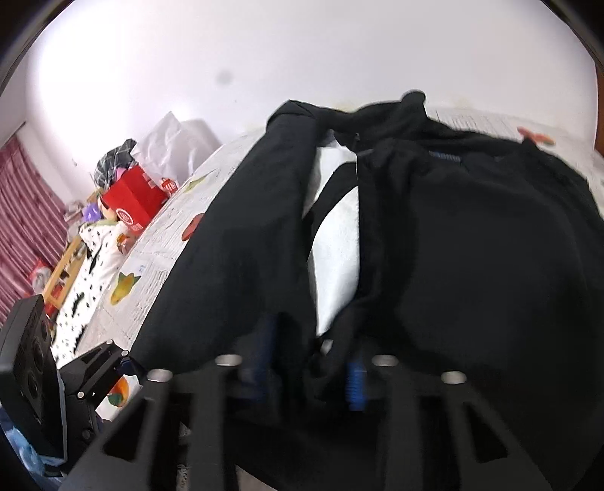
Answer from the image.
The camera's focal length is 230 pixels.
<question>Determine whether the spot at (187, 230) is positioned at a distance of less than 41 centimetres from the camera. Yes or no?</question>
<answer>Yes</answer>
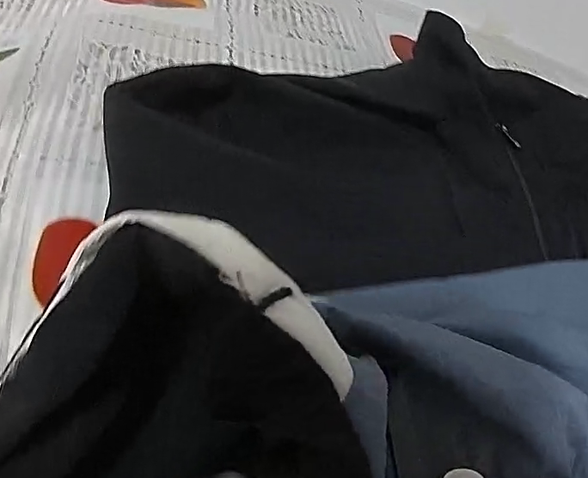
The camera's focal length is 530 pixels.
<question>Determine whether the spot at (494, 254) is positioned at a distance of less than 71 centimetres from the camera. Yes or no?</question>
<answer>Yes</answer>
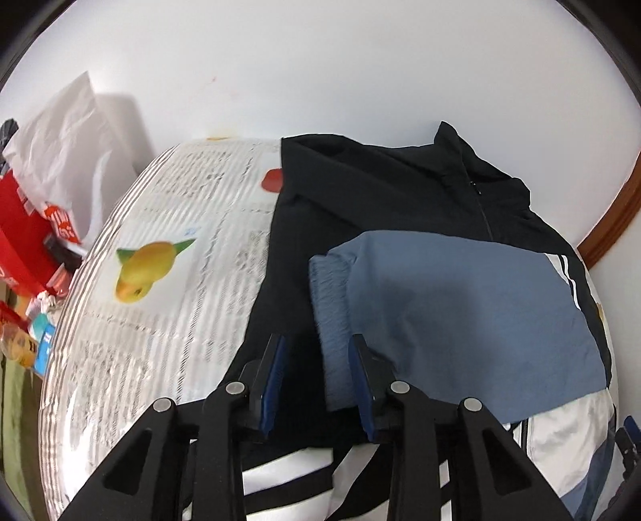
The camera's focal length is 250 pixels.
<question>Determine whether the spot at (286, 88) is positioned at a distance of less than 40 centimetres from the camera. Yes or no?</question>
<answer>Yes</answer>
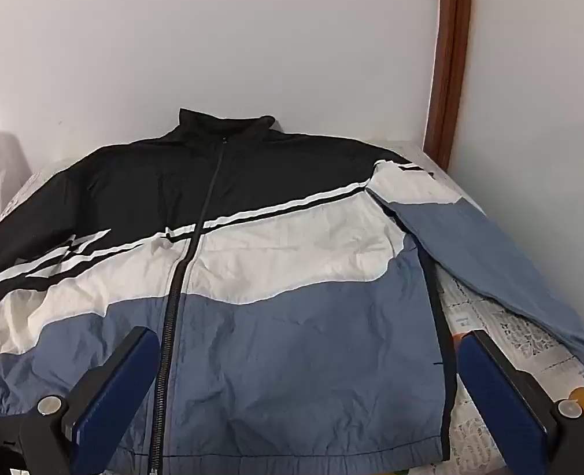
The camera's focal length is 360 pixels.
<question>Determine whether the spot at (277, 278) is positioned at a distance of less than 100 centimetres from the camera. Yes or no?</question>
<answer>Yes</answer>
